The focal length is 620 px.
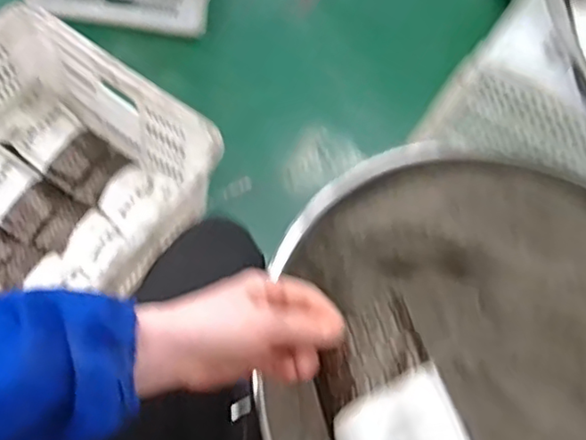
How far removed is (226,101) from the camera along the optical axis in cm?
140.6

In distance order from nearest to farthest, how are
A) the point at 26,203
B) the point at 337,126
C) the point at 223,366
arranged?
the point at 223,366 → the point at 26,203 → the point at 337,126

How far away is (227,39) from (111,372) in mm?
1169

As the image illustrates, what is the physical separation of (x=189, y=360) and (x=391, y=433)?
0.453 feet

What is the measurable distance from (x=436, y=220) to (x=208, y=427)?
13.50 inches

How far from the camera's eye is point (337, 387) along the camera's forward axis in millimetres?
477

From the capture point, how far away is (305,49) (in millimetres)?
1499

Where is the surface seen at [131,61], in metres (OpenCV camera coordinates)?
(-0.383, -0.374, 1.384)

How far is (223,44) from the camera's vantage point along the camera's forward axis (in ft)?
4.730

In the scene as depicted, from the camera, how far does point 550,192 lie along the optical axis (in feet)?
2.633

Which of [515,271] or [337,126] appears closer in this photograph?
[515,271]

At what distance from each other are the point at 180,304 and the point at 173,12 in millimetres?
1138

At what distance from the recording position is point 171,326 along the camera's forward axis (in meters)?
0.440

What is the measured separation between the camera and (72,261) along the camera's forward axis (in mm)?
1014

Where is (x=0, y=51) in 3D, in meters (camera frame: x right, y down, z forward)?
(-0.489, -0.280, 0.942)

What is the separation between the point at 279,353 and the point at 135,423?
162mm

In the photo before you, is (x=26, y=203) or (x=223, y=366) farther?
(x=26, y=203)

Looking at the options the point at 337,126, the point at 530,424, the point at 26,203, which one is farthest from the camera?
the point at 337,126

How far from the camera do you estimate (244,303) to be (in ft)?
1.513

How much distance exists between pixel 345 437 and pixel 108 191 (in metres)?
0.726

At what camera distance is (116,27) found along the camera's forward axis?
1.404 meters

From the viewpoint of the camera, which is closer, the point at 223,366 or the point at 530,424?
the point at 223,366

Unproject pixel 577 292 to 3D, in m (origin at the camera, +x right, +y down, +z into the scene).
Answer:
(0.294, 0.071, 0.754)
